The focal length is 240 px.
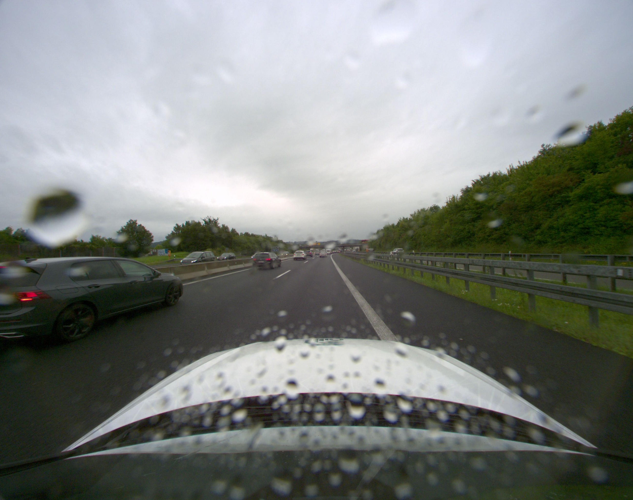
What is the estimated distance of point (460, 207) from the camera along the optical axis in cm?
4494

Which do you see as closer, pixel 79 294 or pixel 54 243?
pixel 79 294

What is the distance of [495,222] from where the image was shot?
98.0 ft

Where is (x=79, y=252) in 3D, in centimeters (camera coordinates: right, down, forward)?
(-6190, 94, 6077)

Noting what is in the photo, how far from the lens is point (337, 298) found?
7.46 metres

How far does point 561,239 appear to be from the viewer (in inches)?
851

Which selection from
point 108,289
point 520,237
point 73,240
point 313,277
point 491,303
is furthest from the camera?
point 73,240

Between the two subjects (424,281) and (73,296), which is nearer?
(73,296)

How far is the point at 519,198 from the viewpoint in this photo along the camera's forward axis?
85.5ft

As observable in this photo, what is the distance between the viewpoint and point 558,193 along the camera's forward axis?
74.7 feet

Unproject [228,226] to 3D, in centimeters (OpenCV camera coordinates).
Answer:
(-3059, -735, 7838)

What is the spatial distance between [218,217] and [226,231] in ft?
34.8

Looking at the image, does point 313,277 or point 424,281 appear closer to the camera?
point 424,281

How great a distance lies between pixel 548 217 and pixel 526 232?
2.48 m

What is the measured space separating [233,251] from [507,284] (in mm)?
76553

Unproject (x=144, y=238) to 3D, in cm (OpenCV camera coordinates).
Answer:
(-3466, -189, 4646)

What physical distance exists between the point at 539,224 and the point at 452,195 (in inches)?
842

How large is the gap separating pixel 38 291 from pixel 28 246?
72.8 metres

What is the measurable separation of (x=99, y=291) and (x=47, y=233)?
7951 centimetres

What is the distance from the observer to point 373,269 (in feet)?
59.8

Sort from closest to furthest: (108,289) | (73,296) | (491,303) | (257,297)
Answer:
(73,296), (108,289), (491,303), (257,297)

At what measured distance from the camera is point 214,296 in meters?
8.21

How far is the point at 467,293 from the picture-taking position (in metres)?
7.71
